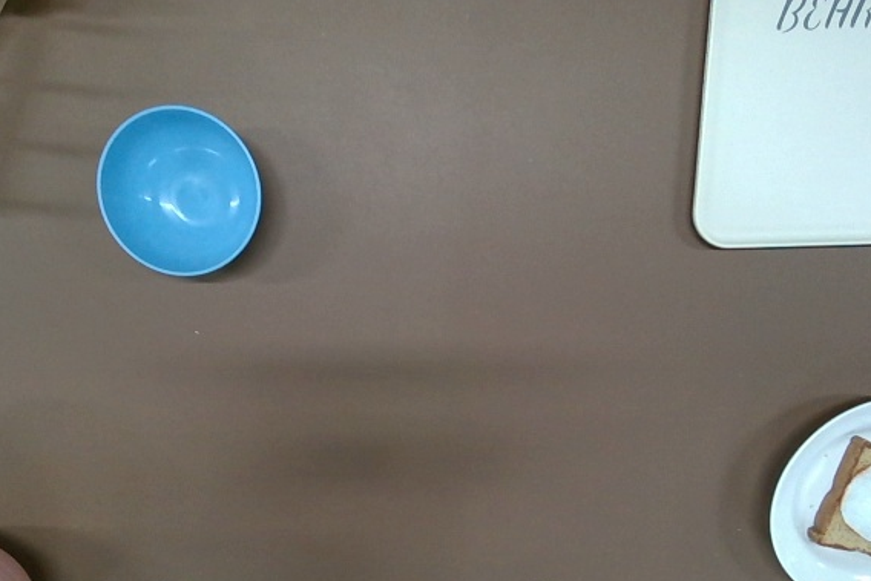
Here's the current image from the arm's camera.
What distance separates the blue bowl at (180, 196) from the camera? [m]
Roughly 0.522 meters
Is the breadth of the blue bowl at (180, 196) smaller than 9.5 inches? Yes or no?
Yes
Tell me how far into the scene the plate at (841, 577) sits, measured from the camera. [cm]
Roughly 59.8 centimeters
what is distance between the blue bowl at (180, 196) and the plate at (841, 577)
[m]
Roughly 0.742 meters
